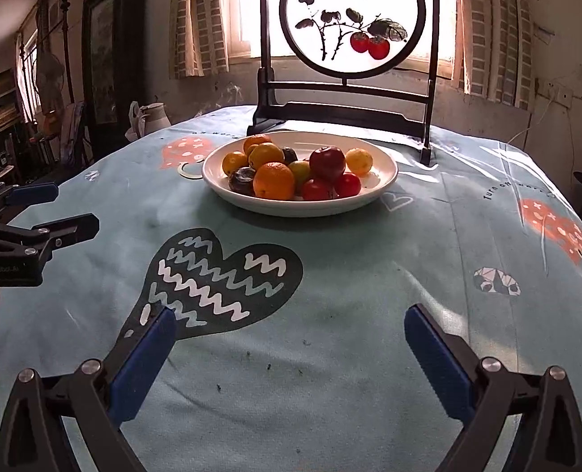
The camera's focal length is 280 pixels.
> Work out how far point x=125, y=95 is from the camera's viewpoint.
123.3 cm
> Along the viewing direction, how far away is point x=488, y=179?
35.4 cm
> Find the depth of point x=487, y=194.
31.4 cm
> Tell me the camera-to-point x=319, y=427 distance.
12.7 cm
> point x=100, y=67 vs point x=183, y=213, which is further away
point x=100, y=67
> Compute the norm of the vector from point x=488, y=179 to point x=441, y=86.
75.7 cm
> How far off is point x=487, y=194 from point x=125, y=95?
172.1 cm
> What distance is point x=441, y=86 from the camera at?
85.1 cm
